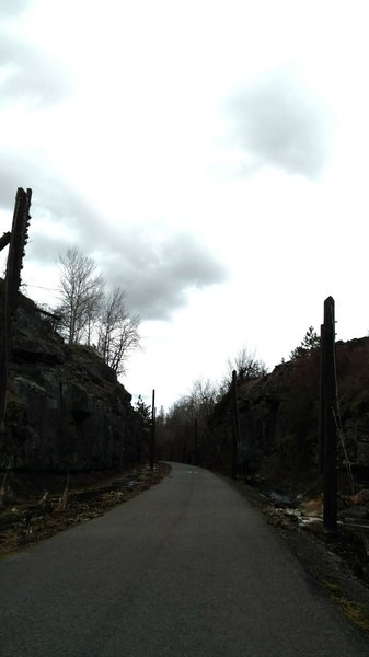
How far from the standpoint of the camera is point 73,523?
1312 centimetres

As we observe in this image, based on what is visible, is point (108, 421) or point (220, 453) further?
point (220, 453)

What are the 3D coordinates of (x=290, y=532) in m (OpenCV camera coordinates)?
(2.54, 4.89, 12.73)

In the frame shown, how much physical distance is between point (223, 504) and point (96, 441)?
46.7ft

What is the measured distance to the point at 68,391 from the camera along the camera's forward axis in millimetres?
26781

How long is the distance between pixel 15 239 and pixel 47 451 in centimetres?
1272

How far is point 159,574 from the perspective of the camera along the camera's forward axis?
7.71 meters

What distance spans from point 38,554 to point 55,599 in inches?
118

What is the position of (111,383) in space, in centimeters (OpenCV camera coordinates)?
(-604, 455, 4378)

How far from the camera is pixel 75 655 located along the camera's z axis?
4.45 m

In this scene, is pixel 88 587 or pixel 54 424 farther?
pixel 54 424

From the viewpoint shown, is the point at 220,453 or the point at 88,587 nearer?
the point at 88,587

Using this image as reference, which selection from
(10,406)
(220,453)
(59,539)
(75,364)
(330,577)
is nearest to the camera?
(330,577)

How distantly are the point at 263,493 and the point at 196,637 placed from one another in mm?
24474

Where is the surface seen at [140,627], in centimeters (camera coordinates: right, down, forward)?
(-43, 296, 526)

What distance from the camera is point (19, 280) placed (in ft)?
42.5

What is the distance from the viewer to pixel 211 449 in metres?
70.7

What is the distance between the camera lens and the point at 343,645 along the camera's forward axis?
16.2 ft

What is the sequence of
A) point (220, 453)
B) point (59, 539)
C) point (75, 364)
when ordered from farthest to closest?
point (220, 453), point (75, 364), point (59, 539)

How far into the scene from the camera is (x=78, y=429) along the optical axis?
28.1m

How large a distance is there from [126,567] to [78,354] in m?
31.6

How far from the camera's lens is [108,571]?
7.81 m

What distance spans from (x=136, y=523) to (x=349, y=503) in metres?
9.79
